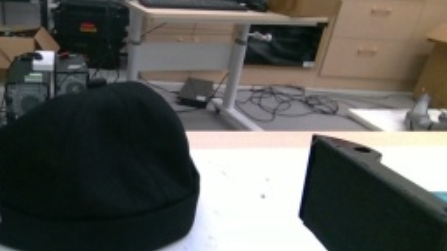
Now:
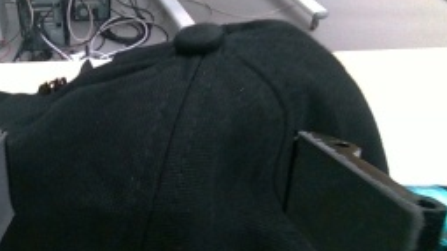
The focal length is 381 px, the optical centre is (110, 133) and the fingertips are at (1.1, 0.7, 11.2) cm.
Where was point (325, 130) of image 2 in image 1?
[148, 119]
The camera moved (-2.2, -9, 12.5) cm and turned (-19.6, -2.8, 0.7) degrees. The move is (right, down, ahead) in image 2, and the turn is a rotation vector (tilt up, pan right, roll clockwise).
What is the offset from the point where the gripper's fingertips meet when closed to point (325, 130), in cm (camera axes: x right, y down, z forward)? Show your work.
In image 1: (148, 119)
Lens distortion: small
Without the rotation = (148, 119) rotated by (19.6, 2.8, -0.7) degrees = (170, -20)
Disparity in x = 170 - 325 = -155 px
Pixels from centre = 170 - 110 = 60 px
Depth = (focal length × move right - pixels from centre × move ahead) / disparity = (381 × (-2.2) - 60 × 12.5) / (-155) = (-838.2 - 750) / (-155) = -1588.2 / (-155) = 10.2 cm
Right of the camera = (x - centre x) × depth / focal length = (325 - 110) × 10.2 / 381 = 5.8 cm
Down from the camera = (y - centre y) × depth / focal length = (130 - 133) × 10.2 / 381 = -0.1 cm
Offset = (right, down, depth) - fingertips = (5.8, -0.1, 10.2) - (1.1, 0.7, 11.2) = (4.7, -0.8, -1.0) cm
If I closed now, would that point be between the fingertips? maybe
